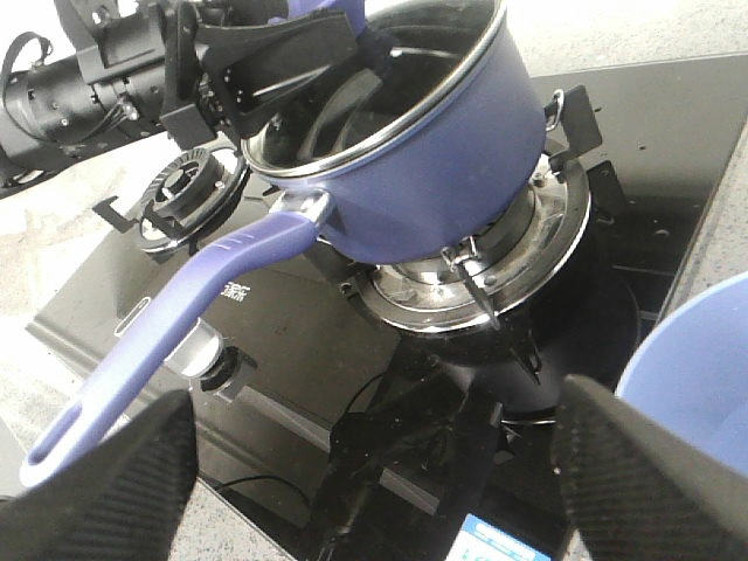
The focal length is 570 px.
**Question:** Robot, how far are your fingertips from the light blue bowl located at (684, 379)? [centimeters] A rough figure will do. Digits only.
**Answer:** 16

